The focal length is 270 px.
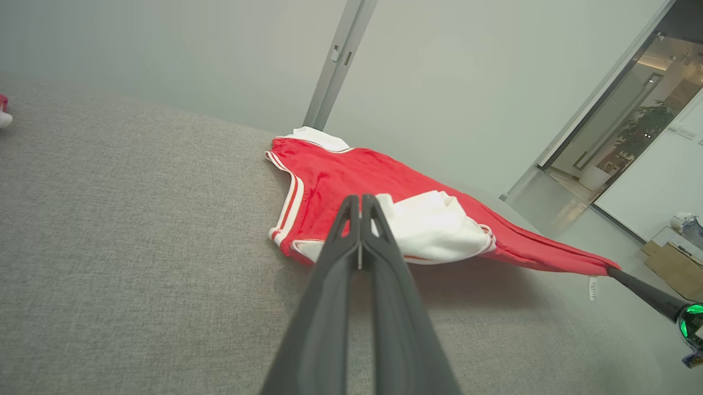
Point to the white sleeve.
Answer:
(433, 228)

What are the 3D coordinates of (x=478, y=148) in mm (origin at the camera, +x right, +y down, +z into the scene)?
(493, -160, 1039)

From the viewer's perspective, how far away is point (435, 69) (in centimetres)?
79.9

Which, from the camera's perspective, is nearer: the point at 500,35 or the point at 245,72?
the point at 245,72

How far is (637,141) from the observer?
3.411 meters

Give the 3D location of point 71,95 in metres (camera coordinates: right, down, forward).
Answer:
(-0.332, -0.113, 0.301)

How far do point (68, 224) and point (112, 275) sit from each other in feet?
0.180

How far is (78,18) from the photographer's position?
0.496m

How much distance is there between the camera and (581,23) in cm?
81.6

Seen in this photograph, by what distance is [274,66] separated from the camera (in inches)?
26.17

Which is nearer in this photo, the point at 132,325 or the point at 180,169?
the point at 132,325

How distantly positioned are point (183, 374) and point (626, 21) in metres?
1.414

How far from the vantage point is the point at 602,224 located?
3024 mm

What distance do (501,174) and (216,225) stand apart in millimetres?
1219

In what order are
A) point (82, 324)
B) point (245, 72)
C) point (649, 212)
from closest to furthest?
point (82, 324) → point (245, 72) → point (649, 212)

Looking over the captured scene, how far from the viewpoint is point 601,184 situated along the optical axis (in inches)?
147.95

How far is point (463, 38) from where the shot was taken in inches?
30.00

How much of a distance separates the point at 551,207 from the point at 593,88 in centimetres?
211.0
